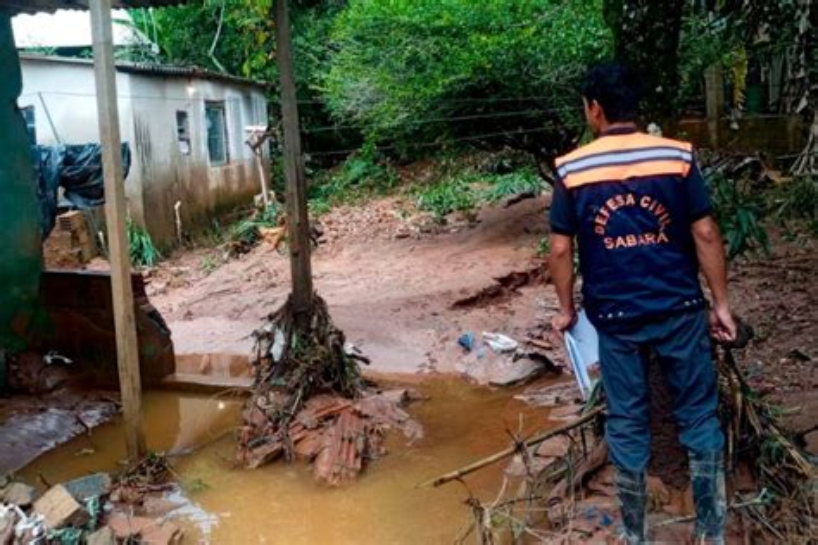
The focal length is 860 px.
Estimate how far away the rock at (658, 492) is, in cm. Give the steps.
Edges: (650, 473), (654, 510)
Actual size ~ 15.9 cm
Apparent size = sqrt((654 - 650)**2 + (510 - 473)**2) = 37 px
Depth = focal length * actual size / apparent size = 860 * 15.9 / 37 = 369.6 cm
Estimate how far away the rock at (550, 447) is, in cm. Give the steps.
Edges: (537, 446), (569, 446)
Actual size ~ 18.8 cm
Apparent size = 569 - 537 = 32 px
Depth = focal length * actual size / apparent size = 860 * 18.8 / 32 = 505.2 cm
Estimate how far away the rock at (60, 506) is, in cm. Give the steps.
Edges: (43, 526), (77, 499)
Actual size ~ 21.6 cm
Apparent size = sqrt((77 - 43)**2 + (526 - 499)**2) = 43 px
Depth = focal length * actual size / apparent size = 860 * 21.6 / 43 = 432.0 cm
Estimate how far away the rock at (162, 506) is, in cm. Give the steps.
Edges: (141, 507), (179, 504)
Actual size ~ 22.4 cm
Apparent size = sqrt((179 - 141)**2 + (507 - 504)**2) = 38 px
Depth = focal length * actual size / apparent size = 860 * 22.4 / 38 = 506.9 cm
